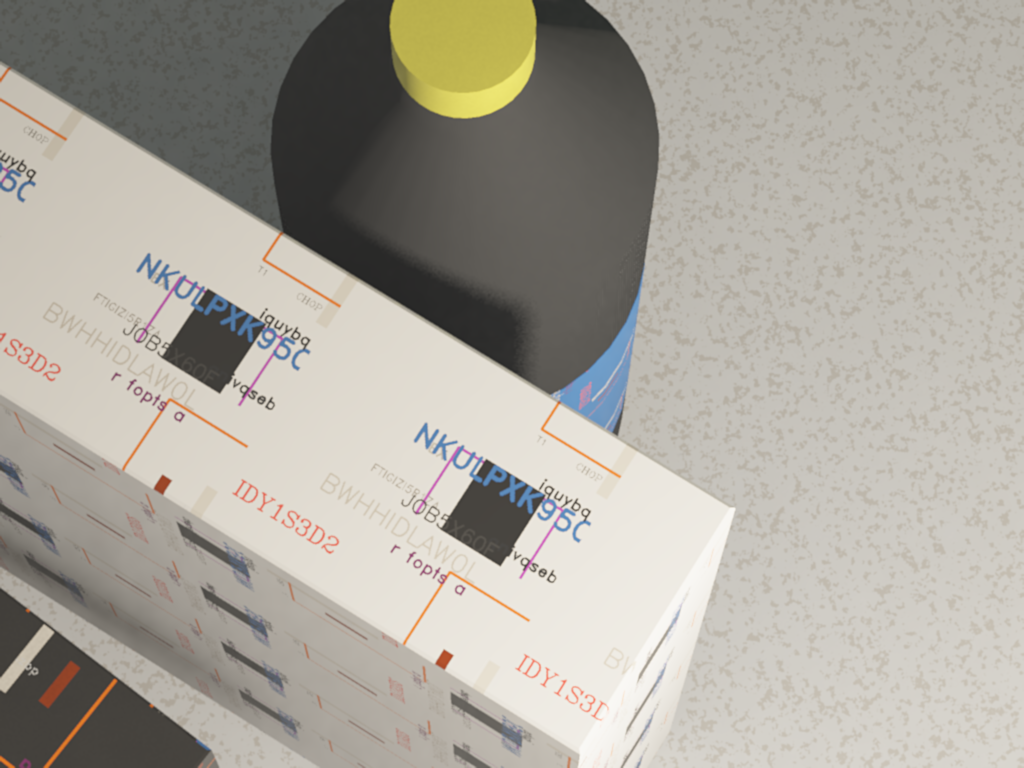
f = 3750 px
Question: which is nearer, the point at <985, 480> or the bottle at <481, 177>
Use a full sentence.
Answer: Comparing the point at <985, 480> with the bottle at <481, 177>, the nearer to the camera is the bottle at <481, 177>.

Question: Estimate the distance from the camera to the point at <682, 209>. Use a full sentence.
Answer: The distance from the camera to the point at <682, 209> is 1087 millimetres.

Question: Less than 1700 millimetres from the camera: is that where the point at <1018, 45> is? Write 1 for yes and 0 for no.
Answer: 1

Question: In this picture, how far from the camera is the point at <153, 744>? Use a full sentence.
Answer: The z-distance from the camera to the point at <153, 744> is 973 millimetres.

